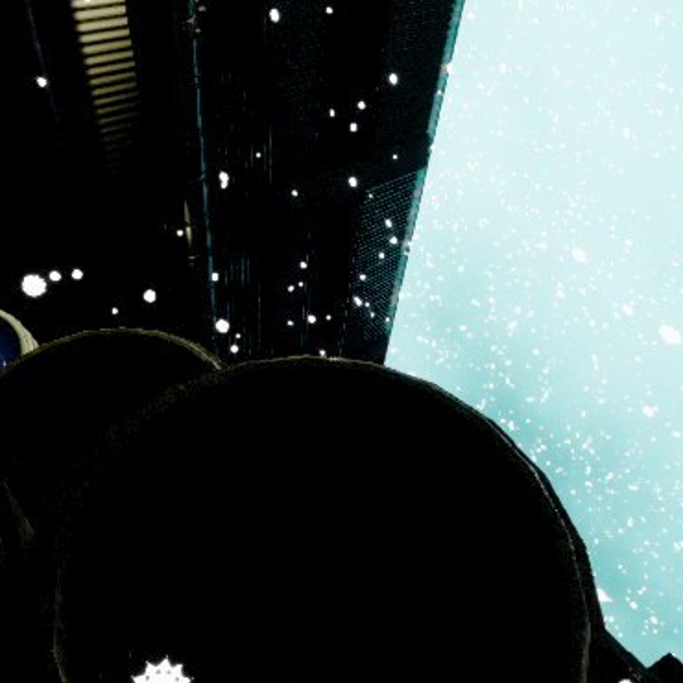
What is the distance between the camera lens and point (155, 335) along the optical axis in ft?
15.9

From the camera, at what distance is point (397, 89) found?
14995 millimetres

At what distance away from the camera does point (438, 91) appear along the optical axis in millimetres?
14894

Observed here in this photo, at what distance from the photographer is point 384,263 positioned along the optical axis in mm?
19498

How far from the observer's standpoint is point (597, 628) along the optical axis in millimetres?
2071

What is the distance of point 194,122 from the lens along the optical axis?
32.4ft

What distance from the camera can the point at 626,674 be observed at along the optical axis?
8.66m

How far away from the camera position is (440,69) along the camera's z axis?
1562 centimetres
